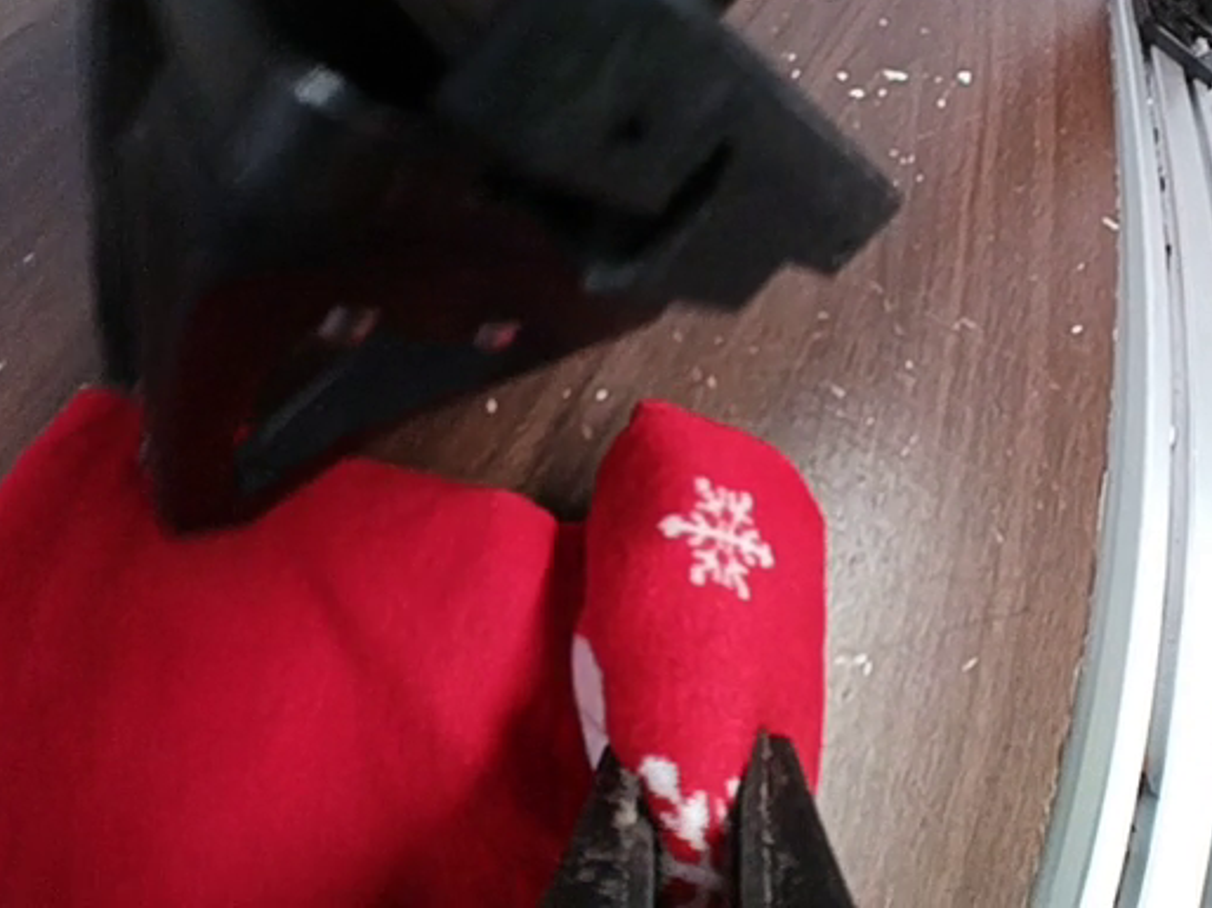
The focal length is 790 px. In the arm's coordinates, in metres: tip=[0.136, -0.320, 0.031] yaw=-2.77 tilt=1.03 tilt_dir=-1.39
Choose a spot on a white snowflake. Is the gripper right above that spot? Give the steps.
White snowflake: pixel (727, 543)
Spot straight below the gripper: (697, 769)
Gap right in the picture ≈ 0.000 m
Gap up in the picture ≈ 0.029 m
Picture right, in the arm's axes = (cos(yaw), sin(yaw)) = (cos(-2.77), sin(-2.77)) = (-0.932, -0.363)
Picture up, in the arm's axes = (-sin(yaw), cos(yaw)) = (0.363, -0.932)
Move = gap right × picture right + gap up × picture up = 0.000 × (-0.932, -0.363) + 0.029 × (0.363, -0.932) = (0.011, -0.027) m
New position = tip + move = (0.136, -0.320) + (0.011, -0.027) = (0.147, -0.347) m
Distance to move = √(0.011² + (-0.027)²) = 0.029 m
Lined up (within 0.02 m)? 0.029 ≥ 0.02, so no
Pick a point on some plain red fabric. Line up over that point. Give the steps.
Plain red fabric: pixel (307, 708)
Spot straight below the gripper: (697, 769)
Gap right in the picture ≈ -0.052 m
Gap up in the picture ≈ 0.004 m
Picture right, in the arm's axes = (cos(yaw), sin(yaw)) = (cos(-2.77), sin(-2.77)) = (-0.932, -0.363)
Picture up, in the arm's axes = (-sin(yaw), cos(yaw)) = (0.363, -0.932)
Move = gap right × picture right + gap up × picture up = -0.052 × (-0.932, -0.363) + 0.004 × (0.363, -0.932) = (0.050, 0.015) m
New position = tip + move = (0.136, -0.320) + (0.050, 0.015) = (0.186, -0.305) m
Distance to move = √(0.050² + 0.015²) = 0.052 m
Already lined up (within 0.02 m)? 0.052 ≥ 0.02, so no
